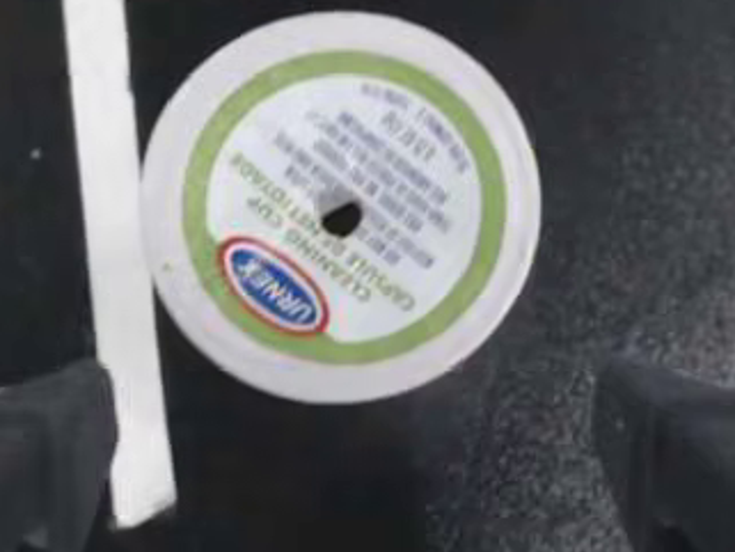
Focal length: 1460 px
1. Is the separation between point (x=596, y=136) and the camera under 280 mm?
Yes.
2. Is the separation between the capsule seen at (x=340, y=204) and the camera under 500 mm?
Yes.
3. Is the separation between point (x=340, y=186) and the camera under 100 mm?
No.
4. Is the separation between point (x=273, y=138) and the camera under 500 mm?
Yes.
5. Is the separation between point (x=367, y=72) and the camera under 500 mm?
Yes.
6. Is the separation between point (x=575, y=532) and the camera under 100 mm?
No.
